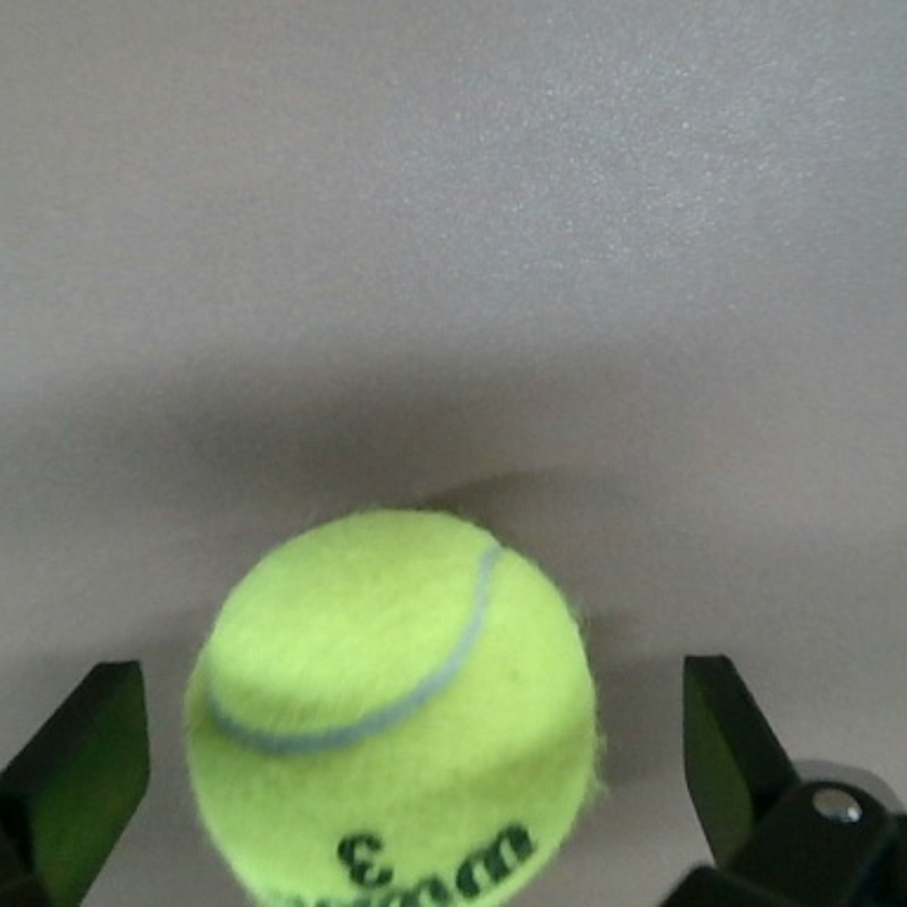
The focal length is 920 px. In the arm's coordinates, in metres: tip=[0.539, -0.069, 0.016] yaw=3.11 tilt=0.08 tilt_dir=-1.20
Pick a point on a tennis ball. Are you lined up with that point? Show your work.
Tennis ball: pixel (393, 716)
Spot straight below the gripper: (415, 676)
Error right in the picture ~ 0.000 m
Error up in the picture ~ 0.008 m (as if seen from straight overhead; perspective puts the point's pixel below the landing spot)
Picture right, in the arm's axes = (cos(yaw), sin(yaw)) = (cos(3.11), sin(3.11)) = (-1.000, 0.032)
Picture up, in the arm's axes = (-sin(yaw), cos(yaw)) = (-0.032, -1.000)
Move = error right * picture right + error up * picture up = 0.000 * (-1.000, 0.032) + 0.008 * (-0.032, -1.000) = (0.000, -0.008) m
New position = tip + move = (0.539, -0.069) + (0.000, -0.008) = (0.539, -0.077) m
Distance to move = sqrt(0.000**2 + (-0.008)**2) = 0.008 m
Lined up (within 0.02 m)? 0.008 < 0.02, so yes
